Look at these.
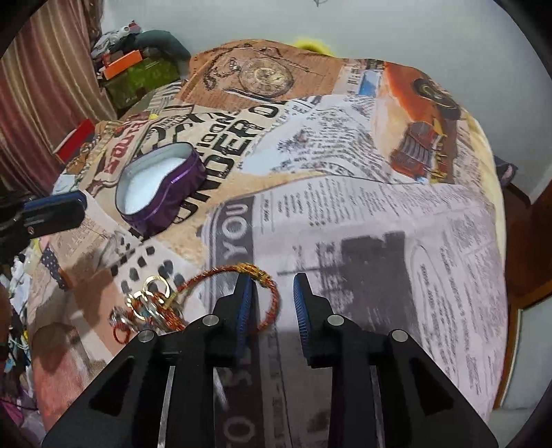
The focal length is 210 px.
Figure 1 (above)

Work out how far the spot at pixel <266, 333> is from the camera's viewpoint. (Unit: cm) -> 10.7
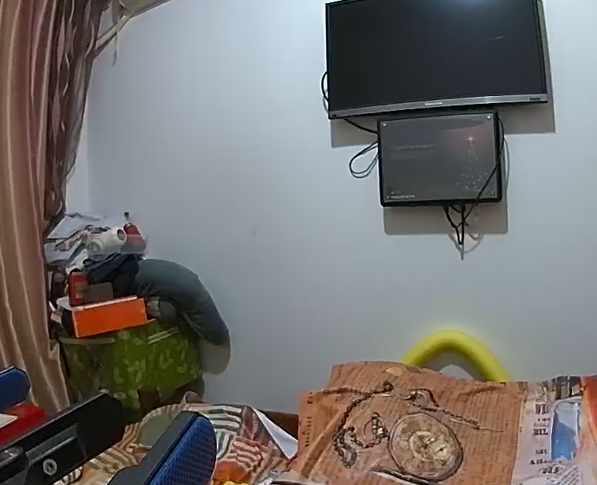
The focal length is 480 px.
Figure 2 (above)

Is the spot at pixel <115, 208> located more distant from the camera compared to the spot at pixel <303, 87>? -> Yes
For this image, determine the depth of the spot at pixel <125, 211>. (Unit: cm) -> 218.4
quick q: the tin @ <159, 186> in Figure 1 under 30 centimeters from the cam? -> Yes
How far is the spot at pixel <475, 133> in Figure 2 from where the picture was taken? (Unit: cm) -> 139.6
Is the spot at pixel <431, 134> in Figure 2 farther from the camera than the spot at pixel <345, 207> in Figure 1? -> Yes
